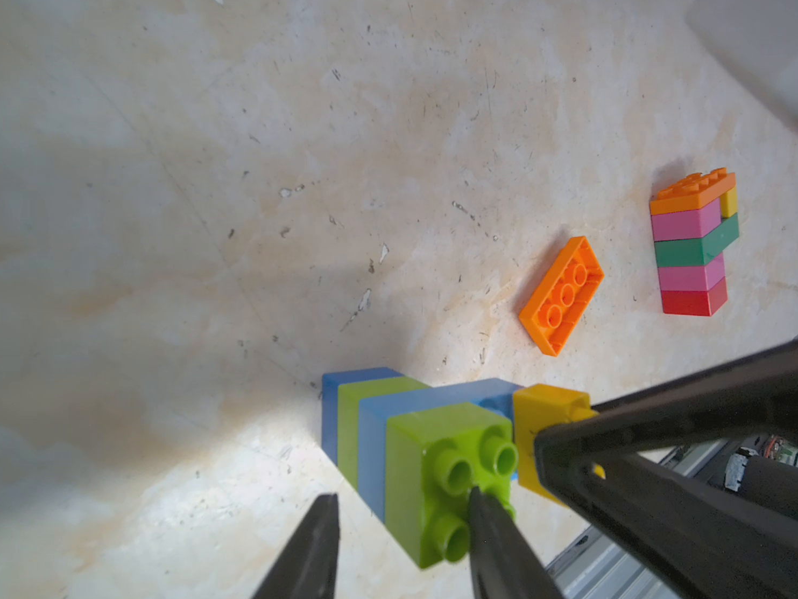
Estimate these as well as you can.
Would it be wrong to deny that the orange oblong plastic brick seen at (x=551, y=314) is to the left of the blue brick seen at (x=336, y=379), from the camera's perspective? -> no
Suppose both were swapped for identical balls at the same spots. Which ball would appear tinier, the orange oblong plastic brick seen at (x=551, y=314) or the yellow brick seen at (x=548, y=406)? -> the orange oblong plastic brick
If my eyes are on the blue brick seen at (x=336, y=379) and I'm where the camera is, should I glance right or left to spot the yellow brick seen at (x=548, y=406)? -> right
If you slide a card upward over the picture from the bottom, which of the yellow brick seen at (x=548, y=406) or the orange oblong plastic brick seen at (x=551, y=314) disappears later? -> the orange oblong plastic brick
Picture a shutter sliding up over the image from the bottom. Which gets covered first: the orange oblong plastic brick seen at (x=551, y=314) or the lime brick seen at (x=451, y=451)? -> the lime brick
